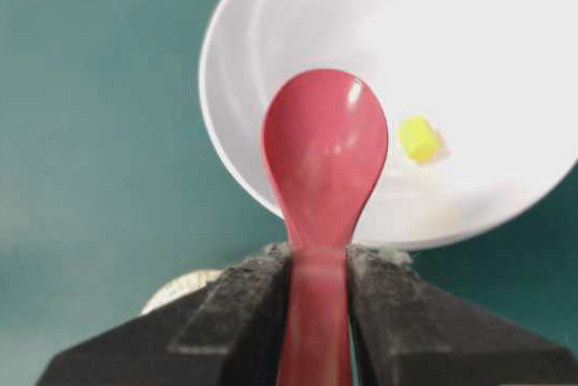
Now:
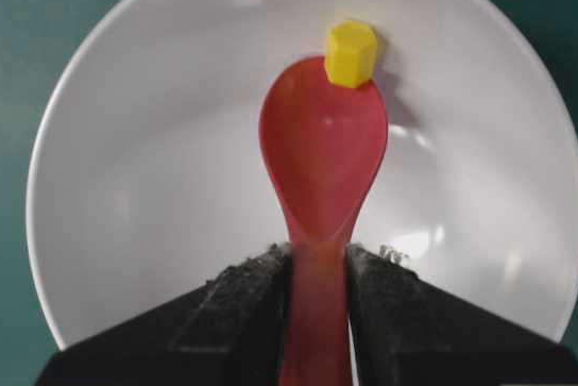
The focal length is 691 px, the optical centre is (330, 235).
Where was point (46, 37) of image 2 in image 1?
[184, 27]
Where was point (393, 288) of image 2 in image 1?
on the gripper
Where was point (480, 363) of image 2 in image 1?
on the gripper
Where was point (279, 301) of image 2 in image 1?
on the gripper
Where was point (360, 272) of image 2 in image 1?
on the gripper
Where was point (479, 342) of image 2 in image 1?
on the gripper
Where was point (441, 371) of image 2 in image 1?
on the gripper
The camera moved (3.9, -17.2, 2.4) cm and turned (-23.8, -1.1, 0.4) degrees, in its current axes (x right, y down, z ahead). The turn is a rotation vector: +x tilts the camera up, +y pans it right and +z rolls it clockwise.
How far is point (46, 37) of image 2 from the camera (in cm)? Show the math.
Match in image 1: (184, 27)
Lens distortion: small
Without the rotation = (184, 27) rotated by (23.8, 1.1, -0.4) degrees = (159, -353)
Disparity in y = -353 − 37 = -390 px
Pixels from centre = -353 − 235 = -588 px
Depth = (focal length × move down − pixels from centre × move ahead) / disparity = (691 × (-17.2) − (-588) × 2.4) / (-390) = (-11885.2 − (-1411.2)) / (-390) = -10474 / (-390) = 26.9 cm
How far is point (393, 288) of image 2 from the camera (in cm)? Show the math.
Match in image 1: it moves with the camera, so can't triangulate
Depth by eye ≈ 11.6 cm
